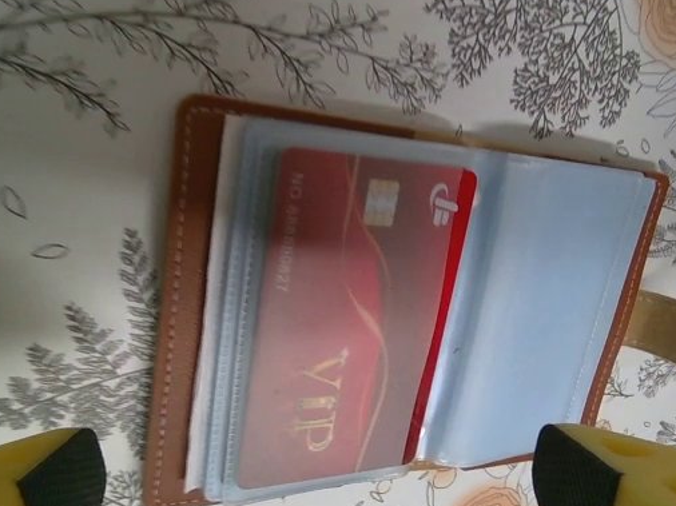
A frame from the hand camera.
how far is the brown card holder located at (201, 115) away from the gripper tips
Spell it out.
seventy millimetres
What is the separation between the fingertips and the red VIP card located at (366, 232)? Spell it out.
fifty-two millimetres
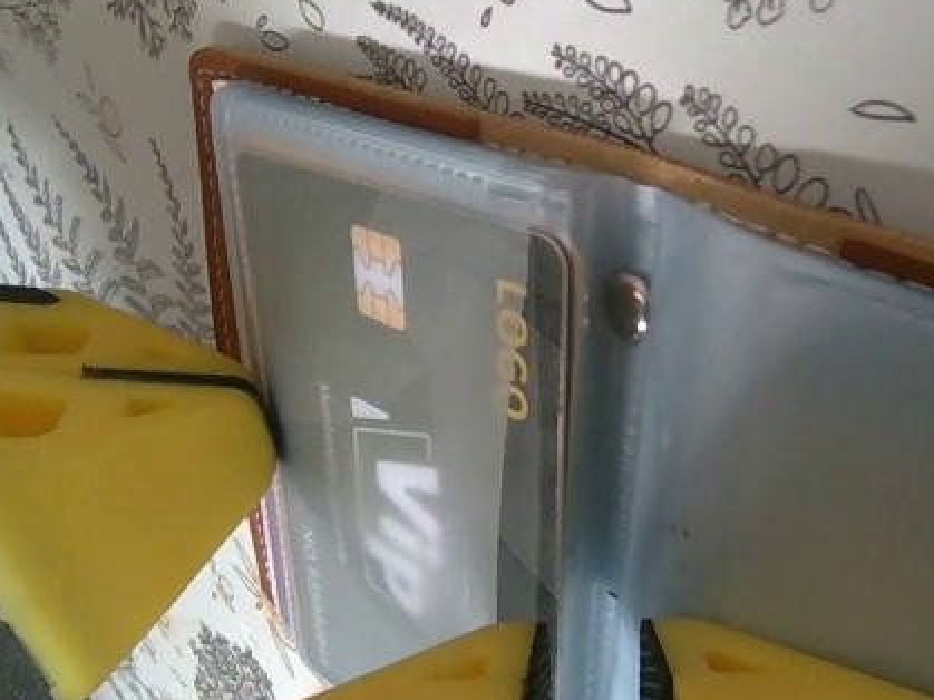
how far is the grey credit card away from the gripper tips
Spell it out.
forty-two millimetres
